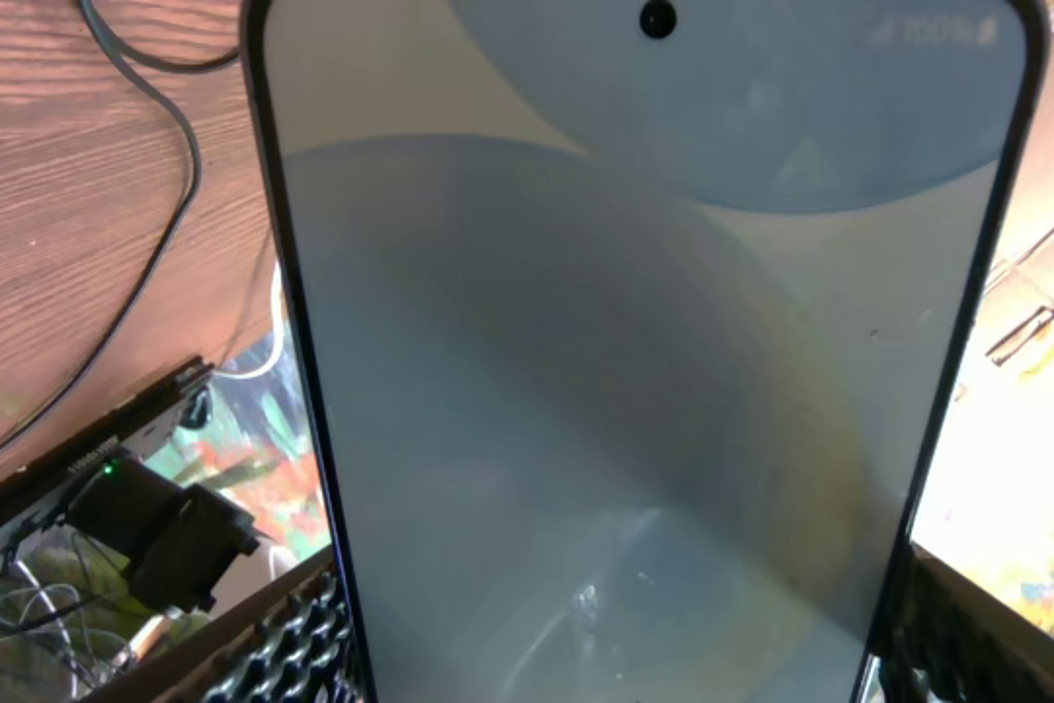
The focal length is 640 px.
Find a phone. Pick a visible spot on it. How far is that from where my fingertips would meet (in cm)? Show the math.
Where the fingertips would meet: pixel (593, 577), depth ≈ 9.5 cm
Phone: pixel (637, 352), depth ≈ 7.1 cm
Forward = object depth - fingertip depth = 7.1 - 9.5 = -2.4 cm
Right of the fingertips ≈ 0.5 cm
Down from the fingertips ≈ -3.4 cm
Total distance = √(forward² + right² + down²) = √((-2.4)² + 0.5² + (-3.4)²) = 4.2 cm
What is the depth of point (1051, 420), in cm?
93.9
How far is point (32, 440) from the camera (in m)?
0.441
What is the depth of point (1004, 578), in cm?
109.0
